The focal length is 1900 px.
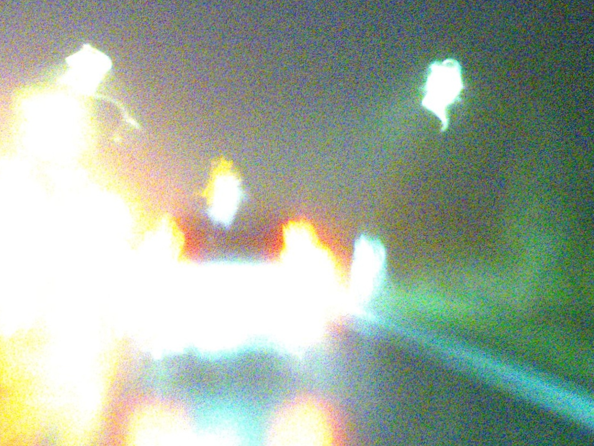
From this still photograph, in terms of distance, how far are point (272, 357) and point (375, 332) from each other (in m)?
0.87

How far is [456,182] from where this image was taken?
40.9 metres

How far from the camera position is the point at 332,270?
15.8 m

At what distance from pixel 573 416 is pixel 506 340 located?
7.77 m

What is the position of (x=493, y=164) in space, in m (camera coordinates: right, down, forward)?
(4.20, -1.25, 40.61)

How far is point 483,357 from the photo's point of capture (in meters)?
19.0

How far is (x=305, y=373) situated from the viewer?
15.7 metres

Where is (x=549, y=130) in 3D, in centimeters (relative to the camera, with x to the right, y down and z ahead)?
(412, -150, 3102)

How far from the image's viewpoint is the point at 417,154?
152 feet

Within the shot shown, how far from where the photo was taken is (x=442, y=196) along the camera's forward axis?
1687 inches

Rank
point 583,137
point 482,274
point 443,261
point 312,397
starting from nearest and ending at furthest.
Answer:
1. point 312,397
2. point 583,137
3. point 482,274
4. point 443,261

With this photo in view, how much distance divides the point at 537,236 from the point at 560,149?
1.48 metres

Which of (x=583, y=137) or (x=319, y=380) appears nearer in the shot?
(x=319, y=380)

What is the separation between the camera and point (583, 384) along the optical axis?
1736 centimetres

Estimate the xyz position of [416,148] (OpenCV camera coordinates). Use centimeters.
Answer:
(291, -180, 4624)

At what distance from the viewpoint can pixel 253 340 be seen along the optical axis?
51.3 feet

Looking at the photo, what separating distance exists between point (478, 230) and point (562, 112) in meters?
6.39

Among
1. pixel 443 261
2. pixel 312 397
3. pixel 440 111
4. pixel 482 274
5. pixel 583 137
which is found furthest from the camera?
pixel 440 111

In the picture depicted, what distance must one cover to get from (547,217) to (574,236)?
602 millimetres

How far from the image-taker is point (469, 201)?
3673 centimetres

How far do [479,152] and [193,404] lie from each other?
83.9ft

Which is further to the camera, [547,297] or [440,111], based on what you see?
[440,111]
